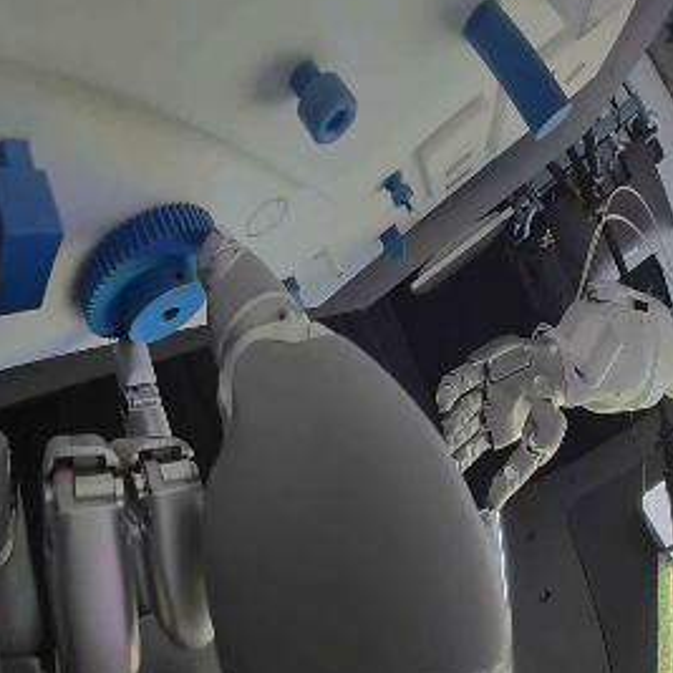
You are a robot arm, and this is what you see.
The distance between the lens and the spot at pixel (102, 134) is 6.4 cm.
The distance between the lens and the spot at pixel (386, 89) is 11.2 cm.
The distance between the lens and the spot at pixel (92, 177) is 7.1 cm.
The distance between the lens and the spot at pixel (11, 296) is 4.6 cm.
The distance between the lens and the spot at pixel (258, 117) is 8.3 cm.
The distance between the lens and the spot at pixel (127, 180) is 8.2 cm.
